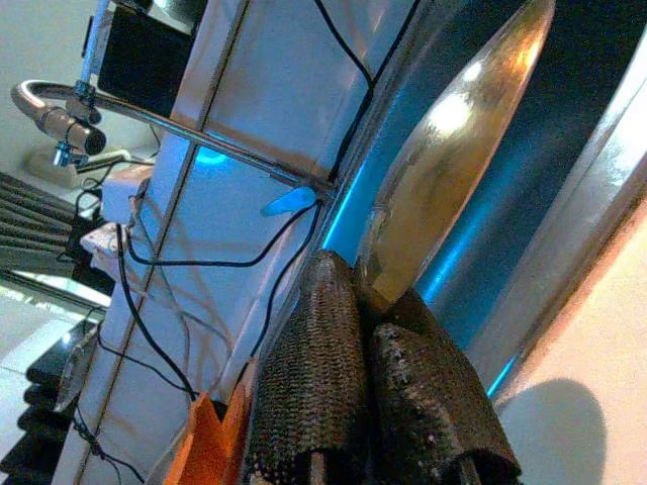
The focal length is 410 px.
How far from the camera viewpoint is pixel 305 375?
61 mm

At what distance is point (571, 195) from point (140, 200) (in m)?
0.518

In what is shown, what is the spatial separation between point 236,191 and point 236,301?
17.3 cm

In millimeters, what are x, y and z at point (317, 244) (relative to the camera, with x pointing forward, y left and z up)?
(505, 6, -9)

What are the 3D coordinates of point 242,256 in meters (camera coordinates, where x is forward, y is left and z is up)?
(0.585, 0.117, -0.028)

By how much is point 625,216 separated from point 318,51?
1.551ft

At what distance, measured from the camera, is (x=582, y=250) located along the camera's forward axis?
0.100 m

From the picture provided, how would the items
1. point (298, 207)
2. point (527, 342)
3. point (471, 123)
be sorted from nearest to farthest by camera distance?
point (471, 123) → point (527, 342) → point (298, 207)

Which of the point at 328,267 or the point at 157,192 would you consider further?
the point at 157,192

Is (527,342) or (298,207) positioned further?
(298,207)

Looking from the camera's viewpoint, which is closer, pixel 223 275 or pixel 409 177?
pixel 409 177

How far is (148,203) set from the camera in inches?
21.16

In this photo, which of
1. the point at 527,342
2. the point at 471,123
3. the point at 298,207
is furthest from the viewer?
the point at 298,207

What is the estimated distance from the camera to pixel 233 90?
506mm

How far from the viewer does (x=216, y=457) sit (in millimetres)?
455

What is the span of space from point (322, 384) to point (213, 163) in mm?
506

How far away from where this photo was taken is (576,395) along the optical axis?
86 millimetres

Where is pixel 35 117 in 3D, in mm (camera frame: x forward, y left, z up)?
(309, 221, 91)

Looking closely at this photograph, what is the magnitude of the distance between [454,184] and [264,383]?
0.046m

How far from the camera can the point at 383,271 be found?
0.250 ft

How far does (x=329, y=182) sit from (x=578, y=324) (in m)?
0.440

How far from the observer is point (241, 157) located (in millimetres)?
494

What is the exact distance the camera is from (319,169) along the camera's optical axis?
541 mm
